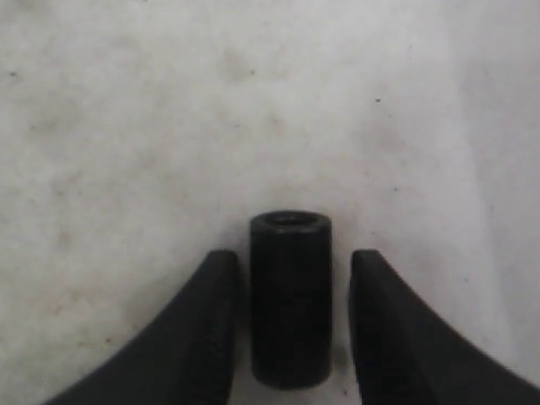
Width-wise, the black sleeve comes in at 16 mm.
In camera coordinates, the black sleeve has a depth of 102 mm.
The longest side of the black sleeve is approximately 35 mm.
